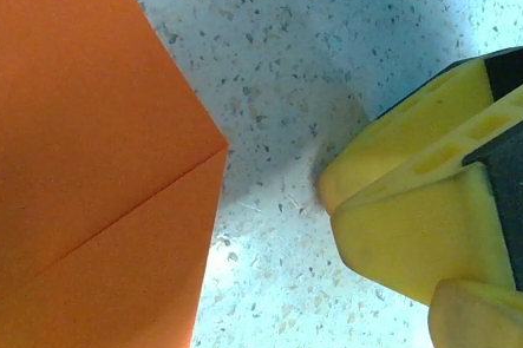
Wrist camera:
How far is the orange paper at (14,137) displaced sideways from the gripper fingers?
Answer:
left 4.1 centimeters
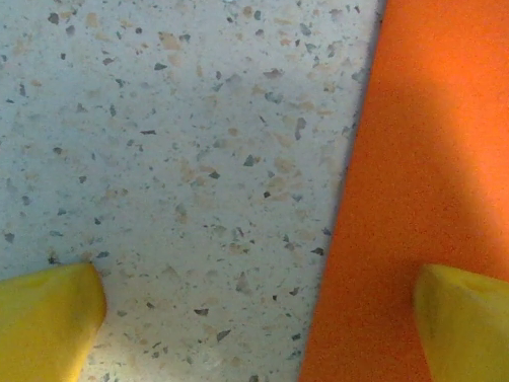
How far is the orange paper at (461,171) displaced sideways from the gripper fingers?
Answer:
right 4.9 centimeters
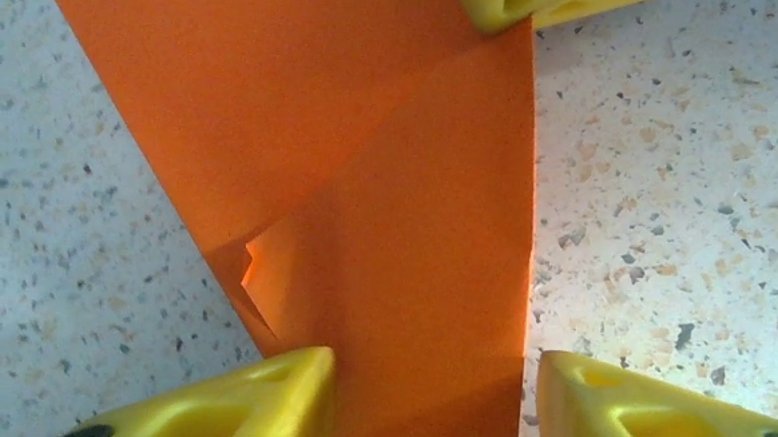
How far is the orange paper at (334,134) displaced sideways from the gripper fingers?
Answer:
left 2.3 centimeters
